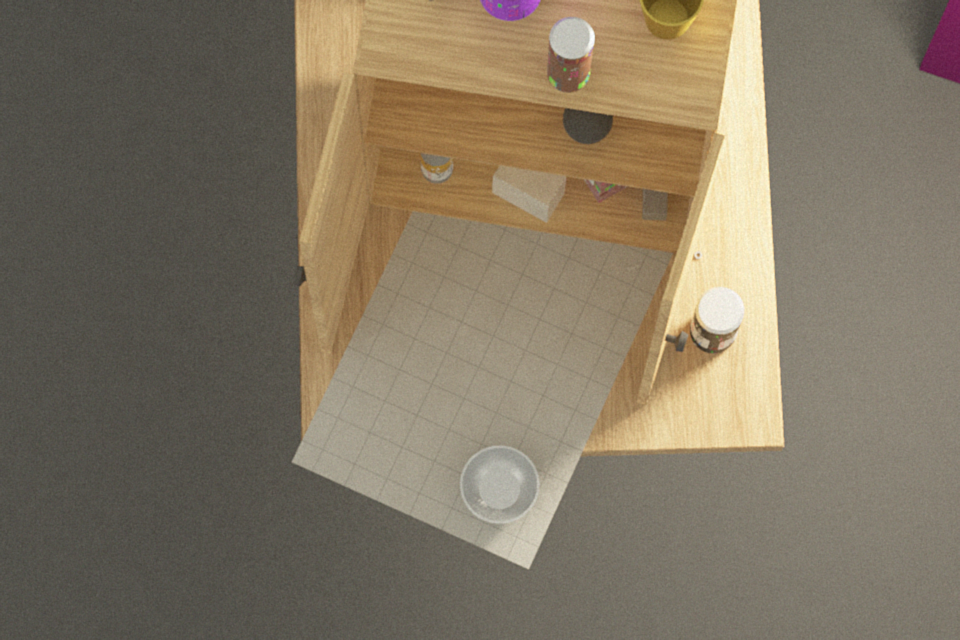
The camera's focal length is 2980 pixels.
| the box at (529, 190) distance to camera (centimetres) | 415 |
| Euclidean distance the bowl at (499, 484) to the point at (406, 159) (centimetres) | 49 |
| the box at (529, 190) to the can at (716, 320) dist (centimetres) | 32 |
| point-to-point distance the block at (654, 205)–the point at (332, 333) (centimetres) | 49 |
| the can at (716, 320) distance from viewpoint (centimetres) | 407 |
| point-to-point distance the point at (658, 223)–the point at (935, 358) (centimetres) | 96 |
